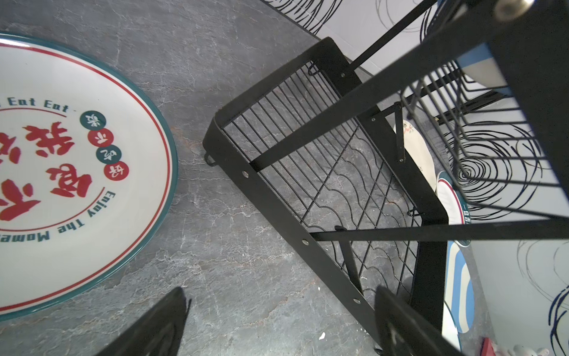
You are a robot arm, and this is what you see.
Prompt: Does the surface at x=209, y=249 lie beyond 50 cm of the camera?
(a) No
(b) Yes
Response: a

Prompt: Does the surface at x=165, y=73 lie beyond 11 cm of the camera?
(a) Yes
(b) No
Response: a

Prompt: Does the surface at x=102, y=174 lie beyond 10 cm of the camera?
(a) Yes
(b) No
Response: a

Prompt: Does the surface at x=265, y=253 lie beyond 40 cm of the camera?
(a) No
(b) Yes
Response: a

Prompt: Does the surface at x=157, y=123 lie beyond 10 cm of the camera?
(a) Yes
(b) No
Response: a

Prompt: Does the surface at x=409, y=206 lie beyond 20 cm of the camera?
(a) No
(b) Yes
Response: b

